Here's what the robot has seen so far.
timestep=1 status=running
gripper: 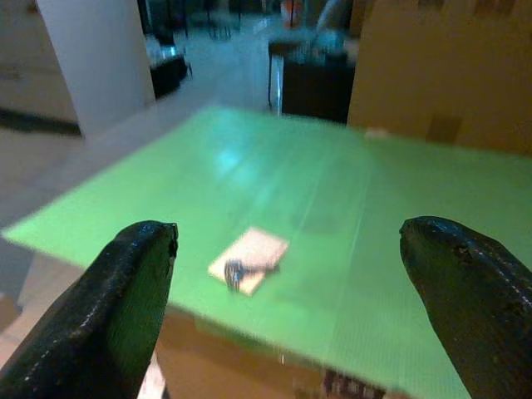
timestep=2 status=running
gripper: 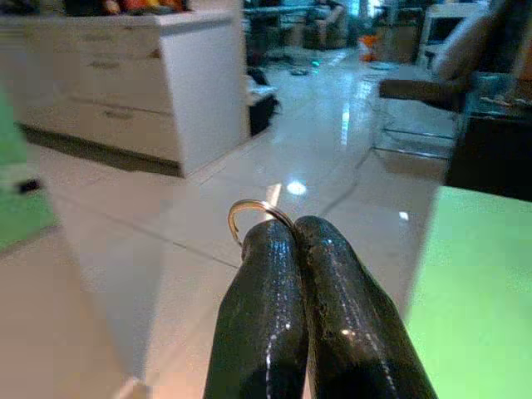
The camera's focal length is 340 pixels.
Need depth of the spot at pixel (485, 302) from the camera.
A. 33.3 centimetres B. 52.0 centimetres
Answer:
A
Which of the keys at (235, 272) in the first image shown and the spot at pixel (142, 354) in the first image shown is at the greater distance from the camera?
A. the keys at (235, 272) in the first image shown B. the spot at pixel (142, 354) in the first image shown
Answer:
A
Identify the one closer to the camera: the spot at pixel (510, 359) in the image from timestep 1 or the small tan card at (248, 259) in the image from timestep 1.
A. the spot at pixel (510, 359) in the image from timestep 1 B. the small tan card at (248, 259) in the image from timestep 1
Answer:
A
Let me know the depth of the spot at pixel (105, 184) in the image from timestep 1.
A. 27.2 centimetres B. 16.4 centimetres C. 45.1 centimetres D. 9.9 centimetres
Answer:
C
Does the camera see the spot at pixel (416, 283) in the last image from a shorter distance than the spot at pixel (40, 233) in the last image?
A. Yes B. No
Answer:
A
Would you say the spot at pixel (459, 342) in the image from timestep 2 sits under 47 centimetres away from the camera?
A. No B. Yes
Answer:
B
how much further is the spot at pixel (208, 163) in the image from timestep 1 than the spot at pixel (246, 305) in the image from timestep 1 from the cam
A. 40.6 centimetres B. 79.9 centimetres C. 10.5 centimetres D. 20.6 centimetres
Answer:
D
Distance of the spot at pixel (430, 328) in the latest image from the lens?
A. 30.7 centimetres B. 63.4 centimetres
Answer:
A
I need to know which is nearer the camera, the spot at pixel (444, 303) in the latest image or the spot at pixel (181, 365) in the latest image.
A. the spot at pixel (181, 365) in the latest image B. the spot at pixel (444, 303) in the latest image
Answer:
B
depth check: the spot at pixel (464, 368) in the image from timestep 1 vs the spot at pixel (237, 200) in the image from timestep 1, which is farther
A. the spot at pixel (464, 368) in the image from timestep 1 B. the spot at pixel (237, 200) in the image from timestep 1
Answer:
B
